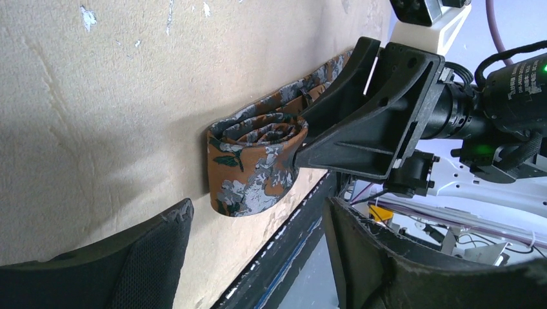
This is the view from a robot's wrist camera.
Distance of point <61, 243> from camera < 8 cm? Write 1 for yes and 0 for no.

0

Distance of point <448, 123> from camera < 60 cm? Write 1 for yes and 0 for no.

1

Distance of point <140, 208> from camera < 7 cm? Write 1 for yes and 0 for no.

0

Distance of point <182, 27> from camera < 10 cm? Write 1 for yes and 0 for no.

0

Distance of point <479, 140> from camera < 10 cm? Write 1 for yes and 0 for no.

0

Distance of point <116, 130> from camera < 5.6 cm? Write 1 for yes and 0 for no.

0

